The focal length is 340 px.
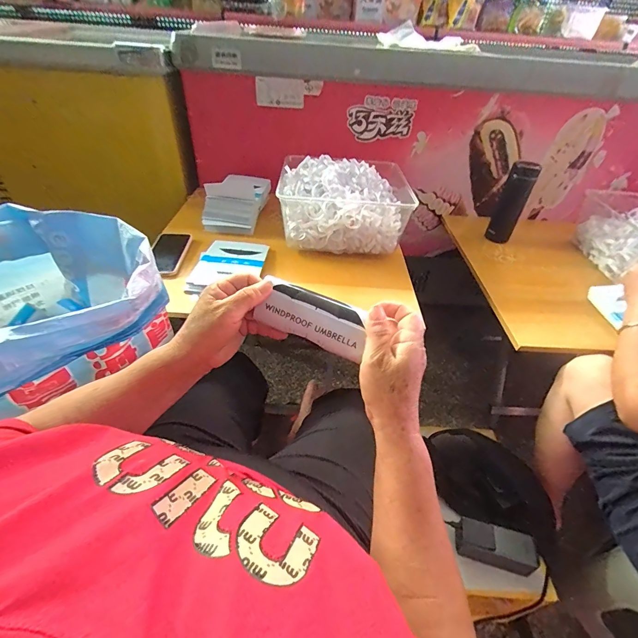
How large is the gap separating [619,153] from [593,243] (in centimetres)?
33.8

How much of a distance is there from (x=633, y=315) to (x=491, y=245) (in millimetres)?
444

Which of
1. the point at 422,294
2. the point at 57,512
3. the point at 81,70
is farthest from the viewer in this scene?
the point at 422,294

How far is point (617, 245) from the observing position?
89.5 cm

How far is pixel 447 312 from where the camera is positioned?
54.78 inches

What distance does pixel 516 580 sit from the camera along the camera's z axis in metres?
0.63

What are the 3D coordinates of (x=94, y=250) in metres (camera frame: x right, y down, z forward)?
(-0.370, -0.113, 0.566)

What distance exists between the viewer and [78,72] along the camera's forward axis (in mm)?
815

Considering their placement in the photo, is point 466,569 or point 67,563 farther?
point 466,569

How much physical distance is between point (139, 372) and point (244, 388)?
512mm

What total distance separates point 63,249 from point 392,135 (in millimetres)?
890

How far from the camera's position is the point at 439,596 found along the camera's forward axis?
24.3 cm

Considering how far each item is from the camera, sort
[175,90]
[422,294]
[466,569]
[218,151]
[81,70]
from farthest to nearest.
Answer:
[422,294] → [218,151] → [175,90] → [81,70] → [466,569]

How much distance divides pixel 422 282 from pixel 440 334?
0.23 metres

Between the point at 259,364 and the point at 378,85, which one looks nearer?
the point at 378,85

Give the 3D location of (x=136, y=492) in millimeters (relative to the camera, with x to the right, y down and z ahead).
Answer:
(-112, 107, 211)

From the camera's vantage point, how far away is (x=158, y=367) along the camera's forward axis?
315 millimetres

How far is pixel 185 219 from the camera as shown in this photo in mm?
971

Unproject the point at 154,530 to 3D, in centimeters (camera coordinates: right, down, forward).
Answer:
(-9.2, 11.9, 19.3)

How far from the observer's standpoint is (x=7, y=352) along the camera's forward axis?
375 mm

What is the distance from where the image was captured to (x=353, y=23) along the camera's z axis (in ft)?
7.38

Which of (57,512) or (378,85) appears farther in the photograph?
(378,85)

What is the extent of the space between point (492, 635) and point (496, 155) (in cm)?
122.7
